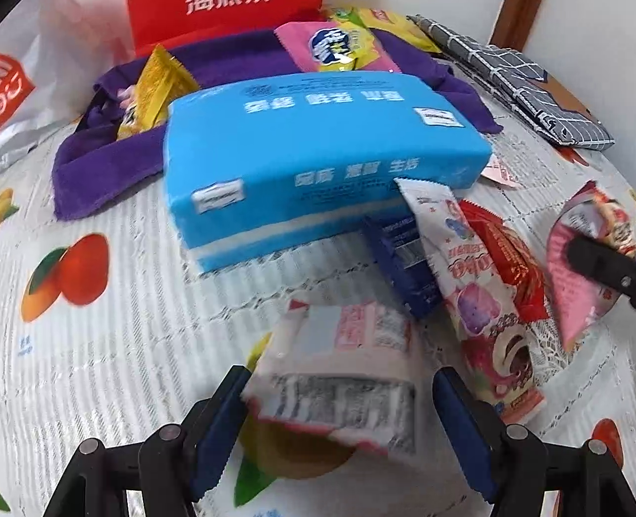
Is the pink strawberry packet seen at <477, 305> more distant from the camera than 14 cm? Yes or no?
no
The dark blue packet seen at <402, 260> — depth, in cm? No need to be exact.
13 cm
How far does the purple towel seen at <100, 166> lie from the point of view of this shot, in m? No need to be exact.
0.15 m
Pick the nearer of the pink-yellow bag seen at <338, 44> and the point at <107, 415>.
the point at <107, 415>
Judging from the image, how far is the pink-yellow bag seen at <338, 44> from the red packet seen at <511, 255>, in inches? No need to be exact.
8 in
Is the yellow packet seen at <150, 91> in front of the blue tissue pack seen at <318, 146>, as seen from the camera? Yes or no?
no
